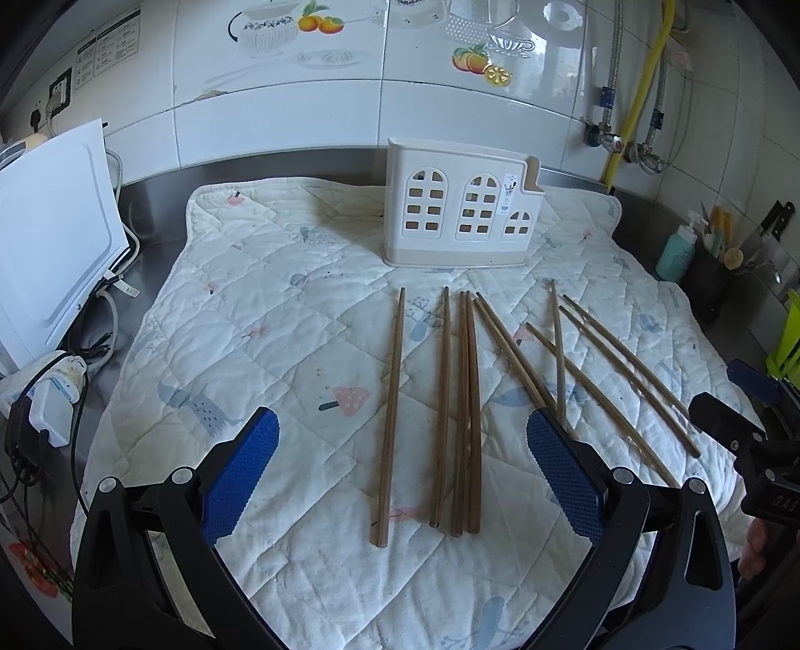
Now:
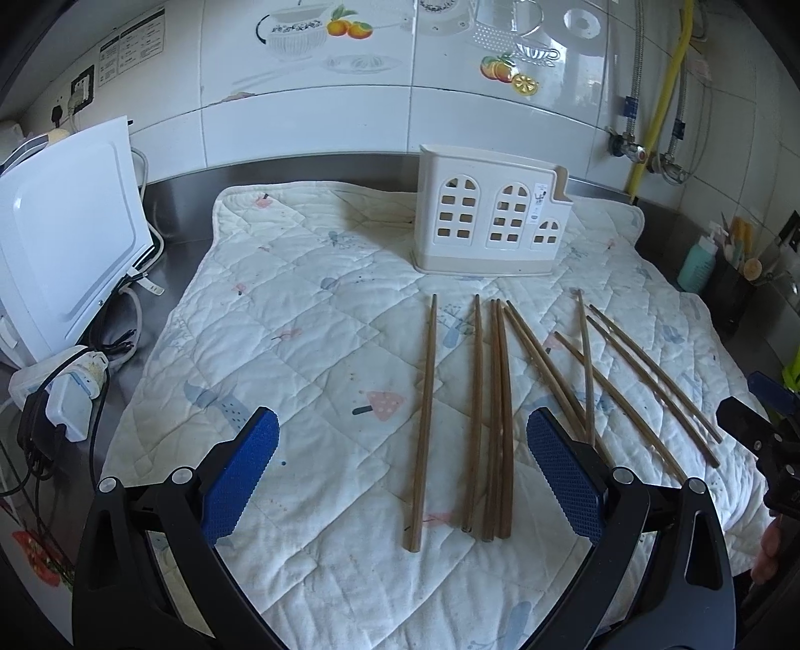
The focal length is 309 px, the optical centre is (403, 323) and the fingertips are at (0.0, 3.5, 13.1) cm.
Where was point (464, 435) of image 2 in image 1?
[430, 429]
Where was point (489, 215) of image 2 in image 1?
[457, 206]
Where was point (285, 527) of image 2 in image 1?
[256, 523]
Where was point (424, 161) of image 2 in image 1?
[391, 154]
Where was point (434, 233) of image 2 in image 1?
[402, 226]
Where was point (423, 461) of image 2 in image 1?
[389, 456]
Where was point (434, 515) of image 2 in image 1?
[401, 510]
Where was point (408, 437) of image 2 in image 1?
[374, 432]
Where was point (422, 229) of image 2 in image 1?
[390, 222]
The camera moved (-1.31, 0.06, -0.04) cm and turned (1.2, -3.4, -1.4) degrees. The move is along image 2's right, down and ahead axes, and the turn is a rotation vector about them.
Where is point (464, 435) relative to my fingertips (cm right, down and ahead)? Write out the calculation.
Same point in image 1: (430, 429)
Lens distortion: too large to triangulate
Depth by eye: about 20.4 cm
Right of the camera: about 4.3 cm
Down from the camera: about 7.9 cm
From the fingertips = (right, down, depth) - fingertips = (4.3, 7.9, 20.4) - (0.0, 3.5, 13.1) = (4.3, 4.4, 7.3) cm
If I closed now, would that point be between the fingertips? no
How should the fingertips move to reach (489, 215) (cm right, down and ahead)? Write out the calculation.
Same point in image 1: (457, 206)
Lens distortion: too large to triangulate
Depth by eye: about 31.6 cm
Right of the camera: about 9.5 cm
Down from the camera: about -11.9 cm
From the fingertips = (right, down, depth) - fingertips = (9.5, -11.9, 31.6) - (0.0, 3.5, 13.1) = (9.5, -15.4, 18.5) cm
If I closed now, would that point be between the fingertips? no
